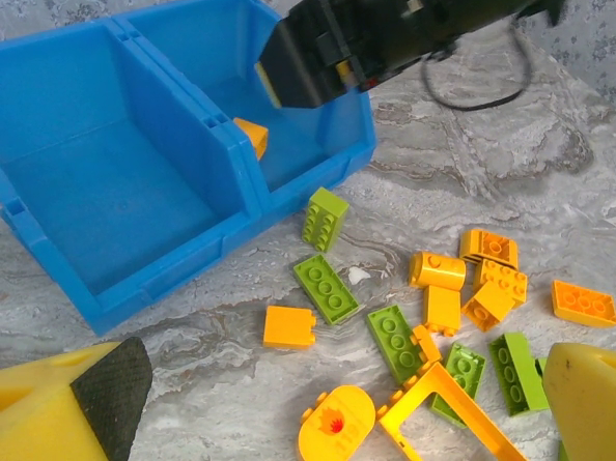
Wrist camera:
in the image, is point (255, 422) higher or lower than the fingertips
Lower.
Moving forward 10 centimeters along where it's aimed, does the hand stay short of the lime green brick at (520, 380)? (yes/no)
Yes.
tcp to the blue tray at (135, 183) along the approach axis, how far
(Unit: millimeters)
308
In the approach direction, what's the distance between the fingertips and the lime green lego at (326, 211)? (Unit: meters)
0.258
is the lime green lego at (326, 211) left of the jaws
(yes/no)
Yes.
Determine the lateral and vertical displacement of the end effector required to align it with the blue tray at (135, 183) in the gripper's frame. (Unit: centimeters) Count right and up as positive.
(-20.7, -7.7)
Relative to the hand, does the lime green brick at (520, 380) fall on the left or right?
right
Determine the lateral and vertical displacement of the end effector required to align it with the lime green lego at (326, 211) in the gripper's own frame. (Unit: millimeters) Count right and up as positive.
(-14, -83)
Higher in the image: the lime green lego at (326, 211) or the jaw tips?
The lime green lego at (326, 211).
